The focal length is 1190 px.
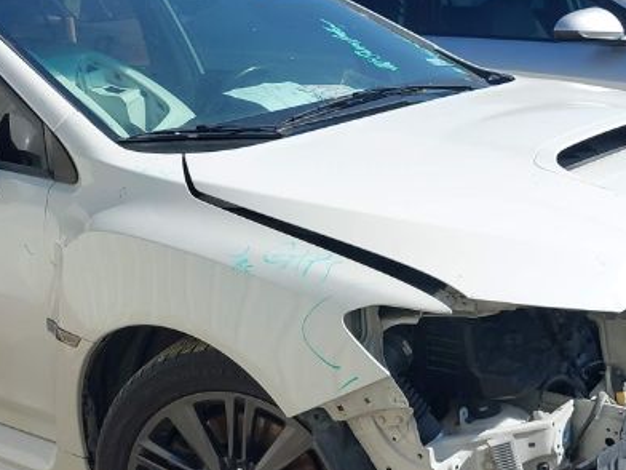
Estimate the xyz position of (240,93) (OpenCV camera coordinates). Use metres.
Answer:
(-0.22, -0.42, 3.62)

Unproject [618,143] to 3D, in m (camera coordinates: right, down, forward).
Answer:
(0.88, -0.26, 3.51)

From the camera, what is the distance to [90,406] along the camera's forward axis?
329cm

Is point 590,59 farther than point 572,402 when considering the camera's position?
Yes

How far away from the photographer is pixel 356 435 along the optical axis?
2.74 meters

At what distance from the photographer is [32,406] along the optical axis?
342 cm

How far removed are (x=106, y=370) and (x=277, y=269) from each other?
0.78 meters

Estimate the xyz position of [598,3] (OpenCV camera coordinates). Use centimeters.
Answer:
(151, -121, 654)

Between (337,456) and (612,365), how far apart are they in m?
0.70

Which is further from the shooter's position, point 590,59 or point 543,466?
point 590,59

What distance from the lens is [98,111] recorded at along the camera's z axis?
132 inches

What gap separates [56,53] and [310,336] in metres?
1.37

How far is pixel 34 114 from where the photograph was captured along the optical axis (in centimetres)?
335

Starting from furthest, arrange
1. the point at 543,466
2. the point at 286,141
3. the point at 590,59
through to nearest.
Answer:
the point at 590,59
the point at 286,141
the point at 543,466

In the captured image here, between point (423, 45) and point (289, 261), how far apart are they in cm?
191

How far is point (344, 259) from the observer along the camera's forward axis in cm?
273

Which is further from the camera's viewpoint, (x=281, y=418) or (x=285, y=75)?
(x=285, y=75)

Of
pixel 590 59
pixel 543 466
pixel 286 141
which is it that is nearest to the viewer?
pixel 543 466

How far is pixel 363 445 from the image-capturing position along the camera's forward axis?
2737mm

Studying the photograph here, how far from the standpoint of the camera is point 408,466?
8.75ft

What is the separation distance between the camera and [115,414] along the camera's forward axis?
3.13 metres

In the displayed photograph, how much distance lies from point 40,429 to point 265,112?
1132 millimetres

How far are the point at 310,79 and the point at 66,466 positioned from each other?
141 centimetres
